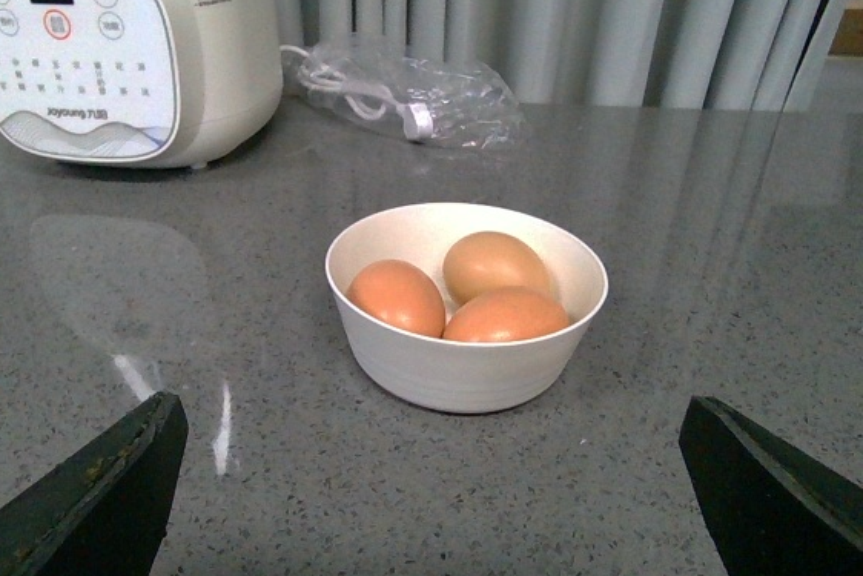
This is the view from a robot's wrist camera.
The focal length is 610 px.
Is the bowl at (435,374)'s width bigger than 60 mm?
Yep

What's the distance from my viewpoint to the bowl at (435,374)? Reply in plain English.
The z-distance from the camera to the bowl at (435,374) is 228 mm.

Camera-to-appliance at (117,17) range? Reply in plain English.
The range from the camera to the appliance at (117,17) is 387 mm.

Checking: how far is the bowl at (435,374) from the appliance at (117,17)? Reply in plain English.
Measured in 3D, the distance from the bowl at (435,374) to the appliance at (117,17) is 317 mm.

